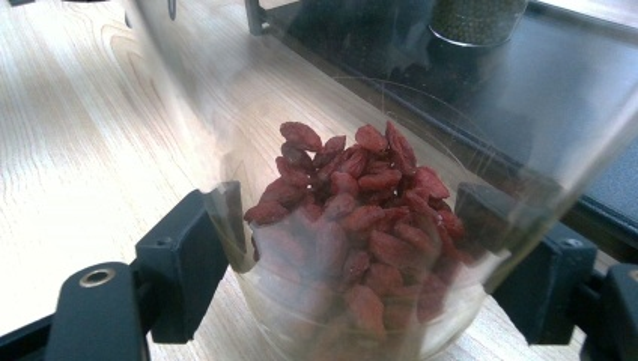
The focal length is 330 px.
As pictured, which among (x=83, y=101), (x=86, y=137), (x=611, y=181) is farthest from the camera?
(x=83, y=101)

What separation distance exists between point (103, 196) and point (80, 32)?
0.215 metres

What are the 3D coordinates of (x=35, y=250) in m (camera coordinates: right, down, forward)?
(-0.118, 0.029, 0.135)

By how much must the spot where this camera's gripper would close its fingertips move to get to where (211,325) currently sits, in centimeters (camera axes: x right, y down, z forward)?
(-4.6, 4.4, 0.1)

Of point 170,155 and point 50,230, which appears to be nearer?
point 50,230

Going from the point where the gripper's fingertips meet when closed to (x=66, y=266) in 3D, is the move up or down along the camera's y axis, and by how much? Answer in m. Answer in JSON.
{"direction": "down", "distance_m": 0.028}

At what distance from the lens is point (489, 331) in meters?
0.111

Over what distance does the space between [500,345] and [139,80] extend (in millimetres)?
253

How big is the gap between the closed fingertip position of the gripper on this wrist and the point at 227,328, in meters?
0.060

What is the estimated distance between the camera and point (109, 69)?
23.8 centimetres

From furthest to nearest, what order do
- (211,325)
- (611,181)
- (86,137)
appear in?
(86,137) > (611,181) > (211,325)

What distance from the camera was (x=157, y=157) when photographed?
173 millimetres

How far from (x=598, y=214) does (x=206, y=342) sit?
14.5cm

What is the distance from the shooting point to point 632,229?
4.36 inches

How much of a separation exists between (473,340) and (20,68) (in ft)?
1.088

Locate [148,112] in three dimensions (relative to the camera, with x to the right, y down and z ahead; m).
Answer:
(-0.105, -0.042, 0.201)

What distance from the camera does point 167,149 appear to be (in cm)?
17.7

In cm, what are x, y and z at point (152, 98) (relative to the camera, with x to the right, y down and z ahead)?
(-10.7, -5.3, 21.1)

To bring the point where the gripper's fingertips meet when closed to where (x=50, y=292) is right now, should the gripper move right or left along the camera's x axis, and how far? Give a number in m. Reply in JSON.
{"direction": "left", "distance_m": 0.110}

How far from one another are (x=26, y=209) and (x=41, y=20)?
0.830 feet

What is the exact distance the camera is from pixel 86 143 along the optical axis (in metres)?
0.181

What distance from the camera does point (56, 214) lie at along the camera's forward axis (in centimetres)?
14.7

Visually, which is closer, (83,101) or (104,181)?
(104,181)

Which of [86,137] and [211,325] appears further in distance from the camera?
[86,137]

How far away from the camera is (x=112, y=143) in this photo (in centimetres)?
18.1

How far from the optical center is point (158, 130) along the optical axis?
0.617 feet

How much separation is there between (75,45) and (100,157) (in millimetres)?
157
